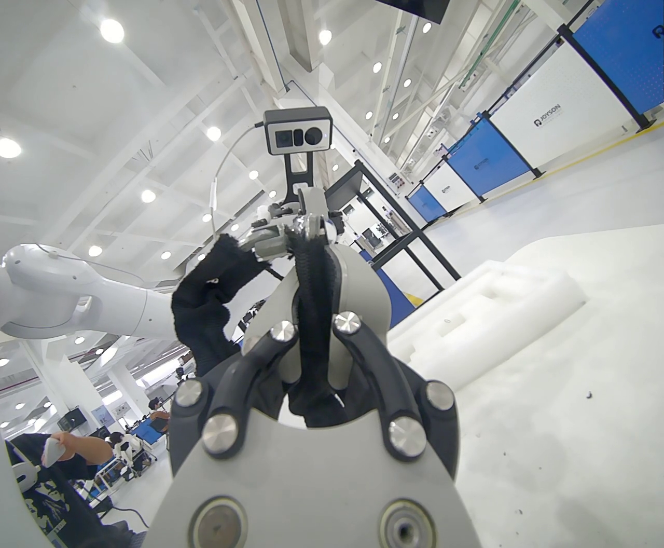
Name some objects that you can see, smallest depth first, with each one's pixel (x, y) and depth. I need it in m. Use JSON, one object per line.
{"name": "white foam block", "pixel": [497, 310], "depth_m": 0.329}
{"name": "black metal rack", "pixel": [347, 188], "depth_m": 0.975}
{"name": "white partition panel", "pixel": [565, 106], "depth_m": 2.212}
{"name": "blue partition panel", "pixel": [483, 158], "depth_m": 3.274}
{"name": "white partition panel", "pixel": [448, 188], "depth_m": 4.135}
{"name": "blue partition panel", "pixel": [430, 209], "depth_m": 4.789}

